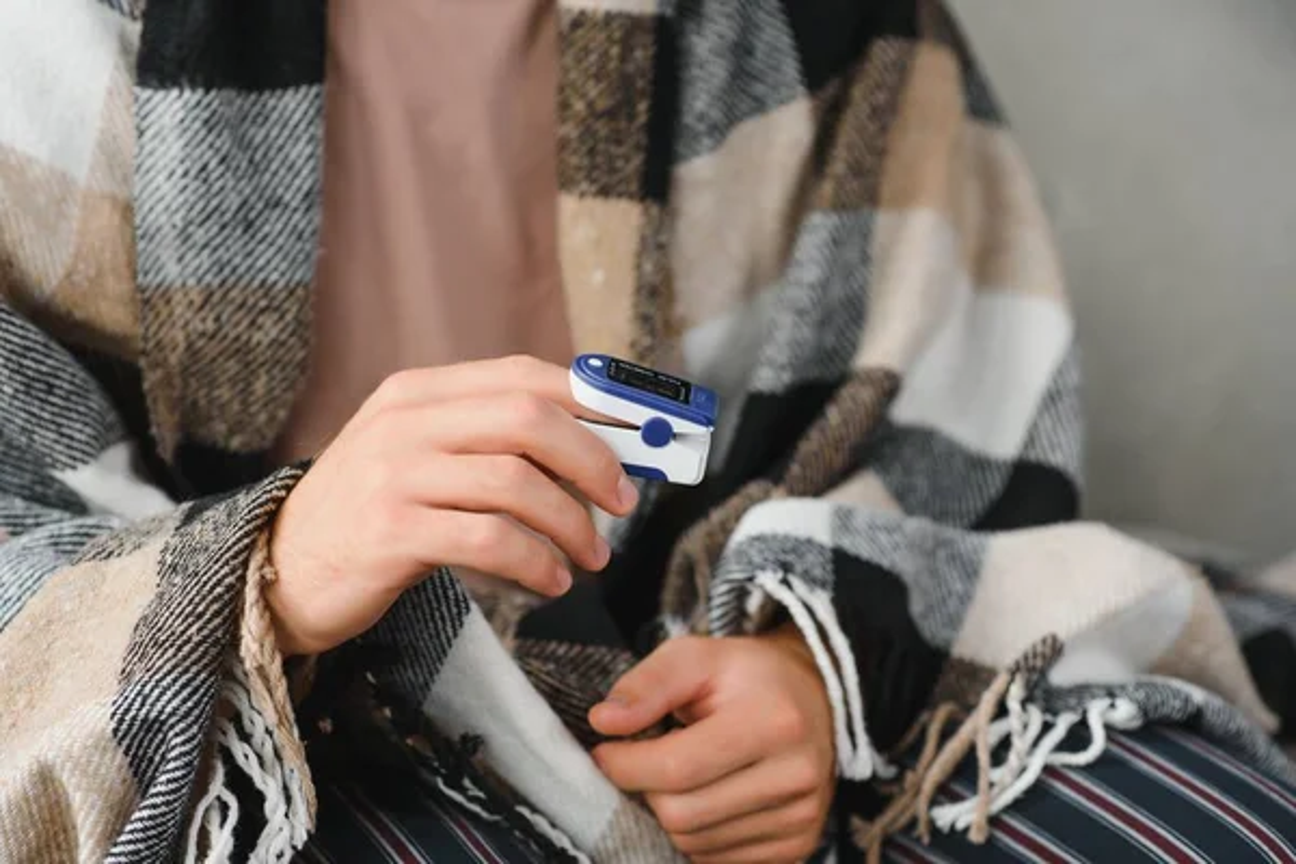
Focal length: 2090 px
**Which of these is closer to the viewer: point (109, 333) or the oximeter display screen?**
the oximeter display screen

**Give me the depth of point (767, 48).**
114.2 centimetres

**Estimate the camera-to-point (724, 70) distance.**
112.0 centimetres

